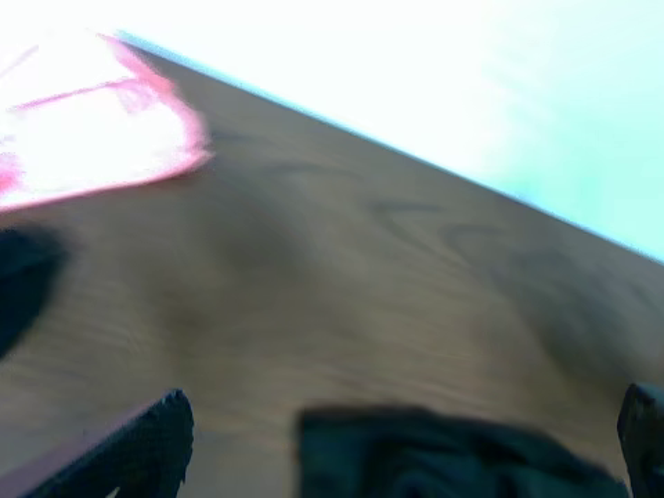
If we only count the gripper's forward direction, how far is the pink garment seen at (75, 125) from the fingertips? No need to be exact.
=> 30 cm.
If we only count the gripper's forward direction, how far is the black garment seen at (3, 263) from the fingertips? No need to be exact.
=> 15 cm.
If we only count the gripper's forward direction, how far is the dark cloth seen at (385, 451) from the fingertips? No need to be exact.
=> 18 cm.
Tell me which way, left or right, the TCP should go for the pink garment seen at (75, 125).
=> Left.
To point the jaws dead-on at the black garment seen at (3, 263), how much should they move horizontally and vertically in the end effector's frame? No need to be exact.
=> Left 23 cm / down 5 cm.
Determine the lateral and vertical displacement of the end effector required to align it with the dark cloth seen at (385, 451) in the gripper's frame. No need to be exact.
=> Left 1 cm / down 24 cm.
